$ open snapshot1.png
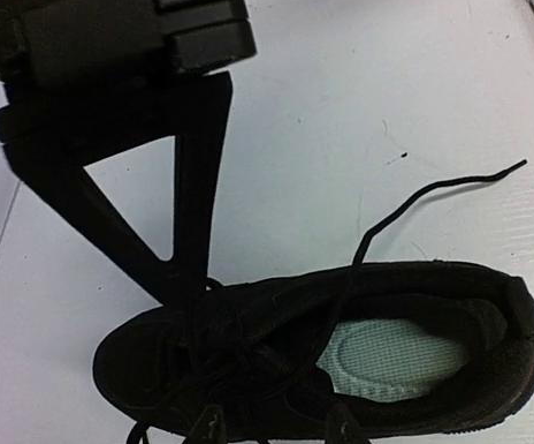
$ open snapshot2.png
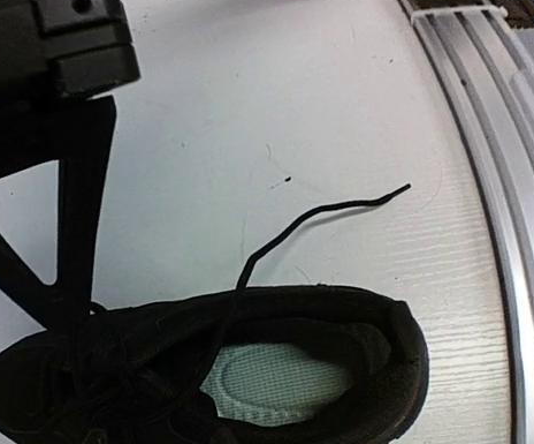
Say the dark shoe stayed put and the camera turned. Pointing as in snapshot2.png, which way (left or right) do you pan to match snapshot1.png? left
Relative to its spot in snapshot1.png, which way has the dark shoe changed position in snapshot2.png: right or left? left
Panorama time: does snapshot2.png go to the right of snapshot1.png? yes
